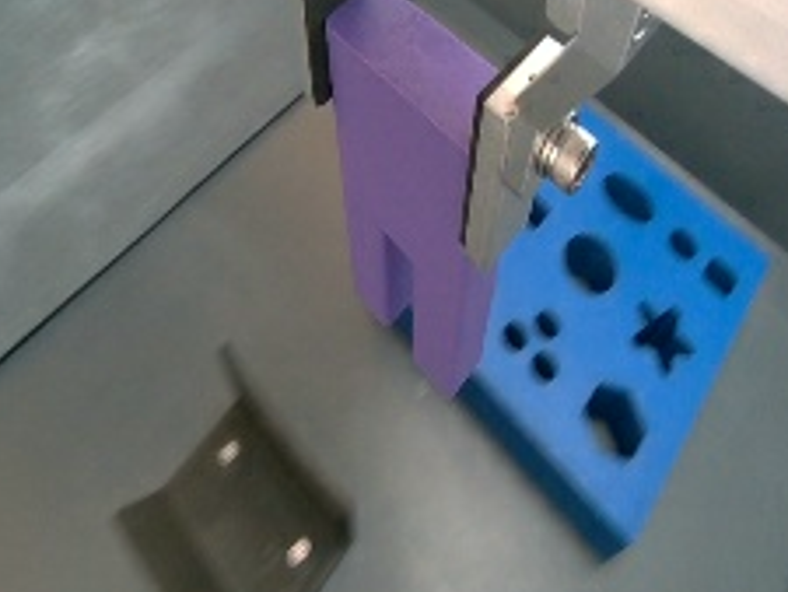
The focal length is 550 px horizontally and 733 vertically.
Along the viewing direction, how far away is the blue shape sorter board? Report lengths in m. Around 0.418 m
